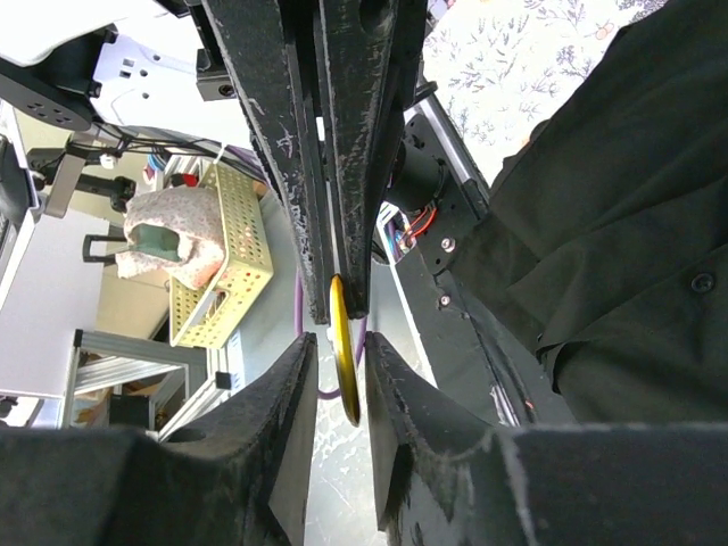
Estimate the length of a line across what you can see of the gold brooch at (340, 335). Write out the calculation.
True span ≈ 4.0 cm
Opposite edges: (332, 277), (354, 424)
Span in pixels = √((354 - 332)² + (424 - 277)²) = 149 px
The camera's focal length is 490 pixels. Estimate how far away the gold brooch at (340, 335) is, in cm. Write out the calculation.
Distance = focal length × true span / span in pixels = 490 × 4.0 / 149 = 13.2 cm
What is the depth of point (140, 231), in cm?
78.3
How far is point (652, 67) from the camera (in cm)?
34.6
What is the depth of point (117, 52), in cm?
39.5
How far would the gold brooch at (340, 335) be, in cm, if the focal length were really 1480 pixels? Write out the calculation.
Distance = focal length × true span / span in pixels = 1480 × 4.0 / 149 = 39.7 cm
